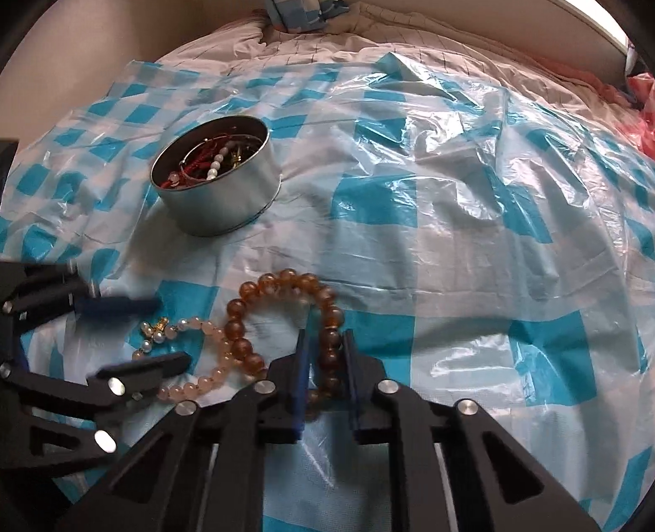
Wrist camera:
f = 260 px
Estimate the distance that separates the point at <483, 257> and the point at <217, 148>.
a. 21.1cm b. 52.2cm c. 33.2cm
a

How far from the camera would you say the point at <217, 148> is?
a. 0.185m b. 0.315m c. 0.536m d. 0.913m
a

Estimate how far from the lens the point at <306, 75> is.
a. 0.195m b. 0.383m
b

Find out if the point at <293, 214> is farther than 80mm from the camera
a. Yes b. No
a

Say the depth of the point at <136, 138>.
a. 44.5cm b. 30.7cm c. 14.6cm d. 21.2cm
b

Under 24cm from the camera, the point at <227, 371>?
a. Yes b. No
a

